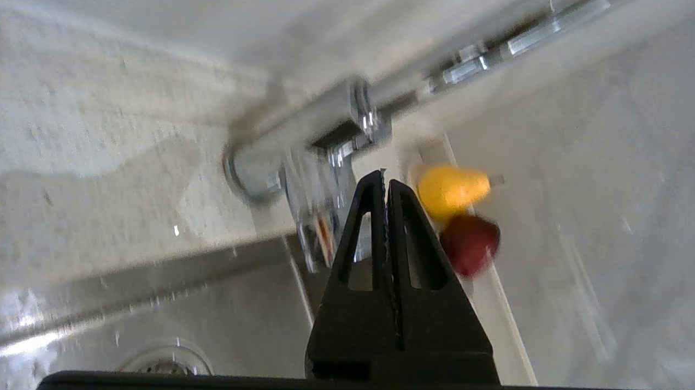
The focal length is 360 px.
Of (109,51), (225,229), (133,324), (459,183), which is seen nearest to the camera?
(109,51)

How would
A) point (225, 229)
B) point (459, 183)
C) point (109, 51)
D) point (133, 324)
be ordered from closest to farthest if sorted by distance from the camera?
point (109, 51) < point (225, 229) < point (133, 324) < point (459, 183)

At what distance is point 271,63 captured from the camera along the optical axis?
0.791 feet

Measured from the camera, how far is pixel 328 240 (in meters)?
0.22

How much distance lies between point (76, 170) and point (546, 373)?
595 millimetres

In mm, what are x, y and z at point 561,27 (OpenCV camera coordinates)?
(99, -78, 164)

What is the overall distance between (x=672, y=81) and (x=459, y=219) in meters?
0.29

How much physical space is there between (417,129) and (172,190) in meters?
0.35

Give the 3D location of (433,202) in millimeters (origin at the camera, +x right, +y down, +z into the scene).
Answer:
(118, 10, 488)

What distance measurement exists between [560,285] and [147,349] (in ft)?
1.71

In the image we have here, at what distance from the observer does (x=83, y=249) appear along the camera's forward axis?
0.552ft

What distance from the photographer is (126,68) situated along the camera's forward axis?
187mm

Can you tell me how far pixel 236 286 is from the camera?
480 mm

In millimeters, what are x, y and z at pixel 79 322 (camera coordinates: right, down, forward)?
(-255, 122, 333)

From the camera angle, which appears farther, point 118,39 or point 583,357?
point 583,357

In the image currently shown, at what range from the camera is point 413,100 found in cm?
19.9

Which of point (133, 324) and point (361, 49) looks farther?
point (133, 324)

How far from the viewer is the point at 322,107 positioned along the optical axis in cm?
21.9

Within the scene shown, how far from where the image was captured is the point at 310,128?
224 mm

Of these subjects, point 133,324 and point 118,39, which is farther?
point 133,324

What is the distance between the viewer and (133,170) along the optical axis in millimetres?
202

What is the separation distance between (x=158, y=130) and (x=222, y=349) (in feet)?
1.03

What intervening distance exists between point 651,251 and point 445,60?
42.9cm
